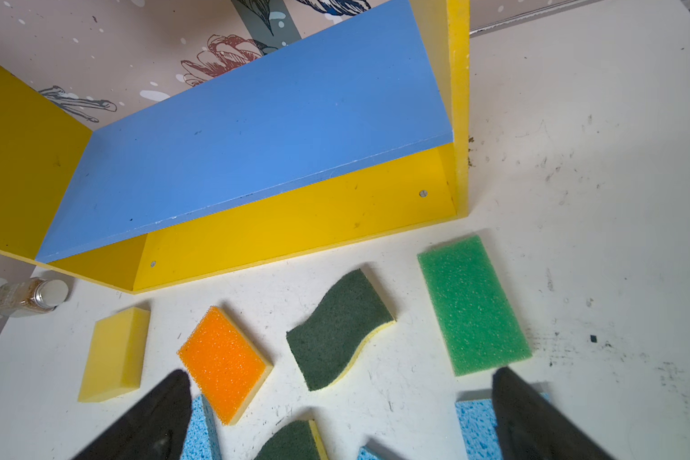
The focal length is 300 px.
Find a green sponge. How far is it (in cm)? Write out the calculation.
Pixel: (471, 303)
Opposite edges: (436, 317), (505, 294)
Size in pixels = √((505 - 436)² + (317 - 294)²) = 73 px
Actual size ≈ 6.7 cm
Distance = focal length × actual size / size in pixels = 300 × 6.7 / 73 = 27.5 cm
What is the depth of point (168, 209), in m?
0.32
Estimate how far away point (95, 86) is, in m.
0.66
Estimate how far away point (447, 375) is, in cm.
29.2
